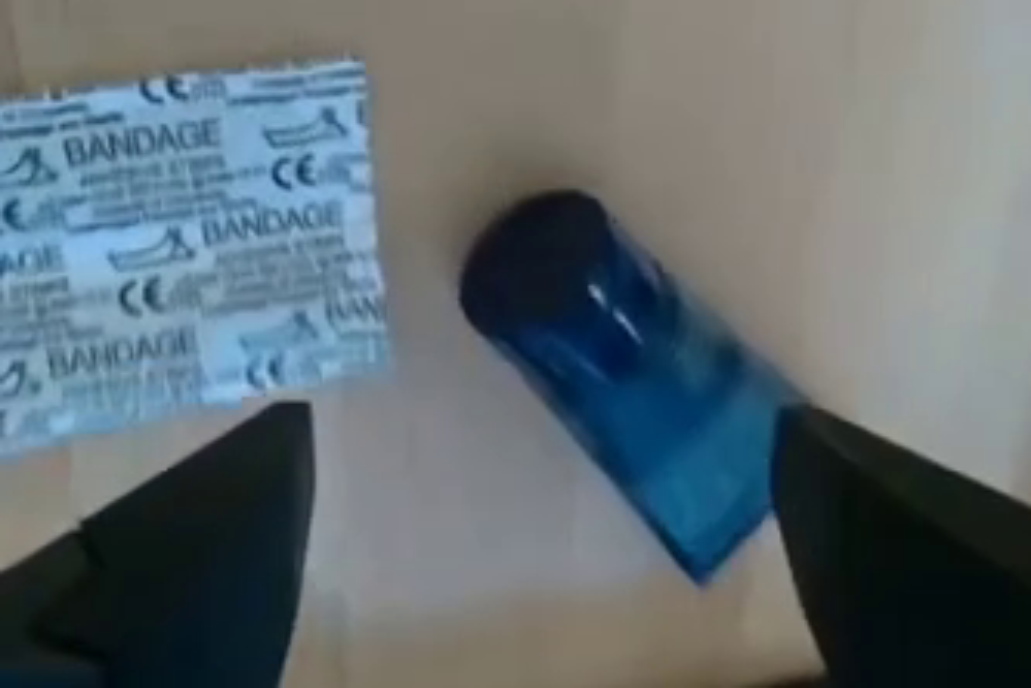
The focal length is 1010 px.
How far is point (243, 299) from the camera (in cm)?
16.5
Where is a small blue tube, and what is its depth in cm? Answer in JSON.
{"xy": [626, 376], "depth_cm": 17.4}
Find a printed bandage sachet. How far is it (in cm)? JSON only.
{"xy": [63, 261], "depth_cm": 15.6}
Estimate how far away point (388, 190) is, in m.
0.167
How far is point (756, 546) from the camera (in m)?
0.227
